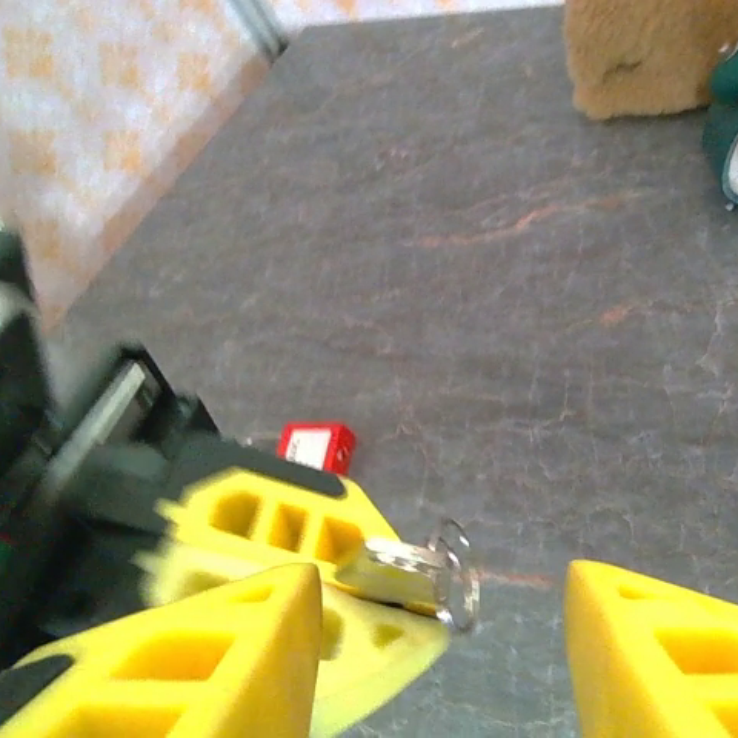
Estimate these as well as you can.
### Fingertips to the plush toy: how far? Answer in millimetres.
421

### The red padlock seen at (323, 446) — left of the gripper or not? (yes/no)
yes

### Would moving the gripper 200 mm in its pointing direction leave it still before the red padlock seen at (323, 446)? (yes/no)
yes

